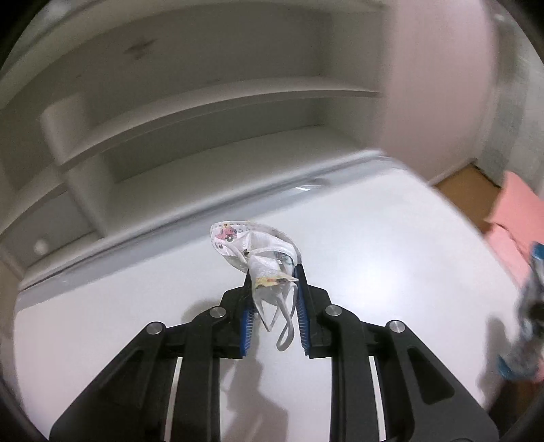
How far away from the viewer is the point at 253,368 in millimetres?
136

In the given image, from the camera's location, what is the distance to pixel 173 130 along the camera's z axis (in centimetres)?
31.9

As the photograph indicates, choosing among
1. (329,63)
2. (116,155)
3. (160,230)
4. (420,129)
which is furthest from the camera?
(420,129)

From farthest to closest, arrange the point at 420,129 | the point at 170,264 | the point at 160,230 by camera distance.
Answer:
the point at 420,129 > the point at 160,230 > the point at 170,264

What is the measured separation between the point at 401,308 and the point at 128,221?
35.2 cm

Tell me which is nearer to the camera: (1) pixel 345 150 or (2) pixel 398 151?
(1) pixel 345 150

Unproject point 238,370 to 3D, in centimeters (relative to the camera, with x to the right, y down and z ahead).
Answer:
(-2.7, 11.8, 13.5)

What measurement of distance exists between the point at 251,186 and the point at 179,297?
17.2 centimetres

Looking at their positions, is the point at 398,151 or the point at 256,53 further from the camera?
the point at 398,151

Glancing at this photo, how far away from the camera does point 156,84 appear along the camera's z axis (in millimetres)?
248

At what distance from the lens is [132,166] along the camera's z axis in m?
0.315

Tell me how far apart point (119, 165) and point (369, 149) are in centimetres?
48.1

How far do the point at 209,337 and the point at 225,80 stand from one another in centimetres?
37.9

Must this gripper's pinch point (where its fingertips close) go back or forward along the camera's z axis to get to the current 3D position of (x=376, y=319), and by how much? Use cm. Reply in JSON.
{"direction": "forward", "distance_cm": 2.9}

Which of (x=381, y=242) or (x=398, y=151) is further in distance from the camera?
(x=398, y=151)

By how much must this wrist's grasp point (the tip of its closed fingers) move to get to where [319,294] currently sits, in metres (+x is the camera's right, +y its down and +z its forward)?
(0.021, -0.001, -0.040)

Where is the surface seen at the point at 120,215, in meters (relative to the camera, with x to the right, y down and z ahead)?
(-0.229, -0.010, 0.256)

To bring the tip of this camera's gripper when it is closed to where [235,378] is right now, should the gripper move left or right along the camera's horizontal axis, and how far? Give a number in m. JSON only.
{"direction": "left", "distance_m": 0.029}

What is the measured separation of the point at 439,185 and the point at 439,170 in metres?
0.316

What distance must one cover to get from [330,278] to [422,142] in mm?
1081

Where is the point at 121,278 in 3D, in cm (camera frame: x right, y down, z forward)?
(-17.3, 6.5, 18.7)

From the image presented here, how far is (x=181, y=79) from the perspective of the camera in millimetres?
263

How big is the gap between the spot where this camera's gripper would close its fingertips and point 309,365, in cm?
8.6

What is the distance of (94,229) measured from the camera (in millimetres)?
228

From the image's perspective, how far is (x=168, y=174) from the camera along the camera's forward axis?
0.321 meters

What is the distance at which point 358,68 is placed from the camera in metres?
0.296

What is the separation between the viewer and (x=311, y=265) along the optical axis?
0.670 ft
